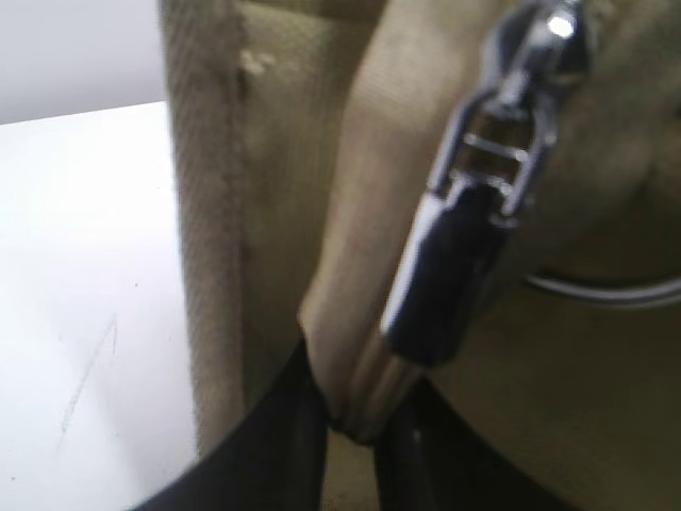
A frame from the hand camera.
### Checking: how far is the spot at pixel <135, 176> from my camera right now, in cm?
approximately 30.9 cm

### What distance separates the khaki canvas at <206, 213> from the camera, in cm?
approximately 8.0 cm

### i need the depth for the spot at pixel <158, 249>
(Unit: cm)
approximately 25.9 cm

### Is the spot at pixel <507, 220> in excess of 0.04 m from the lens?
yes

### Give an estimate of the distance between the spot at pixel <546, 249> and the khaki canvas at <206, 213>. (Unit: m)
approximately 0.049 m

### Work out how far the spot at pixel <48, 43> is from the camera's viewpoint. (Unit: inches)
approximately 14.6 in

